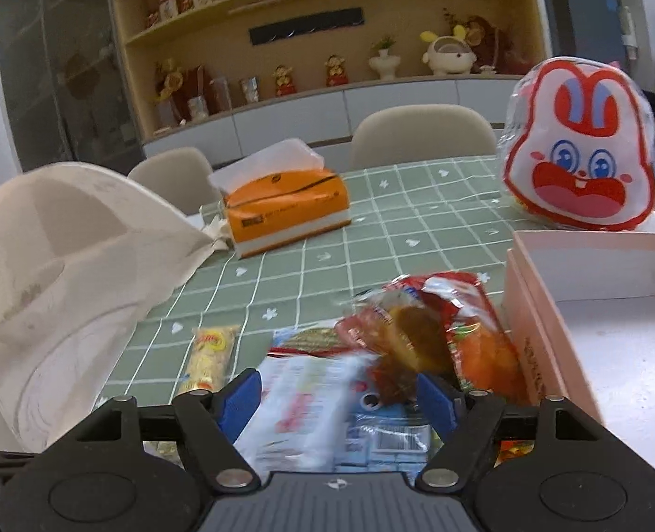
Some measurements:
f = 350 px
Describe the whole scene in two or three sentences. A gripper with blue-padded jaws is over a table covered with a green and white checked cloth, with a pile of packaged snacks in front of it. Around the pile are an orange pack of tissues, an open pink box, a cartoon rabbit-face package and a large whitish bag-like object. Beige chairs and a shelf of ornaments are in the background.
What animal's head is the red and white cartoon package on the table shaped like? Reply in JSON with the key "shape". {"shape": "rabbit head"}
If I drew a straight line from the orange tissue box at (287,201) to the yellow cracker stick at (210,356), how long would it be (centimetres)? 23.1
